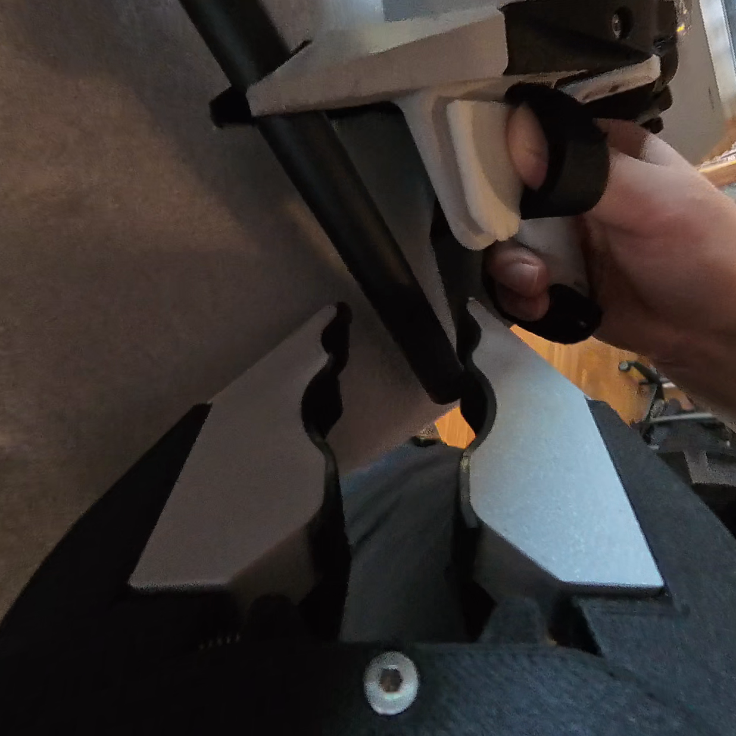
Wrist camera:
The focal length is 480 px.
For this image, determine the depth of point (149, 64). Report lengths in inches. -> 4.9
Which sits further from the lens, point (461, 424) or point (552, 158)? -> point (461, 424)
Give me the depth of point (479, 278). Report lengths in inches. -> 8.5
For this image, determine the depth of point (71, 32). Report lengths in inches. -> 4.5
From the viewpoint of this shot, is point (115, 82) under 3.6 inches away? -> no
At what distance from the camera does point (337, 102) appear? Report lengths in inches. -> 4.3
